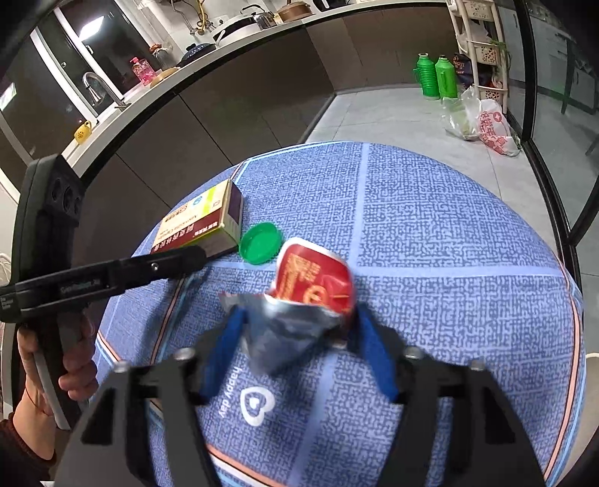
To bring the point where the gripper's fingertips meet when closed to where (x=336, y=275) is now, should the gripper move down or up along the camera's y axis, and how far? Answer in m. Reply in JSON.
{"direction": "up", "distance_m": 0.023}

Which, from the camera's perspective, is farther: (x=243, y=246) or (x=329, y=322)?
(x=243, y=246)

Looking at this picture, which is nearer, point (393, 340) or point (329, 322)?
point (393, 340)

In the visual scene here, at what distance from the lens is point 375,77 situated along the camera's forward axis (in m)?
1.429

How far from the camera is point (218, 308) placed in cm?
16.7

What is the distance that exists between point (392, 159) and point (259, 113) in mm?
1096

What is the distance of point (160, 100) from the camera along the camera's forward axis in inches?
23.21

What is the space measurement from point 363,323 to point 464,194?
11.5 cm

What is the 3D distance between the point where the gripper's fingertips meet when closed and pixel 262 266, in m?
0.057

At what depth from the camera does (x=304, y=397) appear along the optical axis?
0.351 feet

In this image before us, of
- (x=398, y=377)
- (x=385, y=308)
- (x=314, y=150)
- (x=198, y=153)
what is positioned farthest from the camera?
(x=198, y=153)

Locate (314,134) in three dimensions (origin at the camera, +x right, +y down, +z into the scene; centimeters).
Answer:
(8.5, -76.9, 141.2)

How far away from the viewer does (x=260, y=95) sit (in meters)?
1.002

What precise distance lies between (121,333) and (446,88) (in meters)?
1.751

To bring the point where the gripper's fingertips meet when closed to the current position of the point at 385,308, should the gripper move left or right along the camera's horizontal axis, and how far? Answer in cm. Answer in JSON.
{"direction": "right", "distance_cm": 4.5}

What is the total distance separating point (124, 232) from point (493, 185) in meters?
1.394

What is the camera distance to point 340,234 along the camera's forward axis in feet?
0.518

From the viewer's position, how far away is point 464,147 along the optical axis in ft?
2.738

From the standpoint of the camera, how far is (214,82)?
762 mm

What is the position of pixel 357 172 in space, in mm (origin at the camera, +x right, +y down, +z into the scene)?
(47, -65, 184)

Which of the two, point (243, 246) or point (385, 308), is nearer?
point (385, 308)

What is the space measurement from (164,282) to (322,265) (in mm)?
191

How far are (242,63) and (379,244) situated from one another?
122.6 cm

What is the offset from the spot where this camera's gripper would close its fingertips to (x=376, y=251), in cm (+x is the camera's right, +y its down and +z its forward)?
(4.5, -3.5, 0.9)

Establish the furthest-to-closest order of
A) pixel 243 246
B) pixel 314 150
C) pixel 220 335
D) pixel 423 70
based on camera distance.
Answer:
1. pixel 423 70
2. pixel 314 150
3. pixel 243 246
4. pixel 220 335

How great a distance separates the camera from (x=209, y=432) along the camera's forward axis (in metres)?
0.110

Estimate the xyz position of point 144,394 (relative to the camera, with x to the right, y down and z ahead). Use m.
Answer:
(-0.060, 0.056, 0.059)
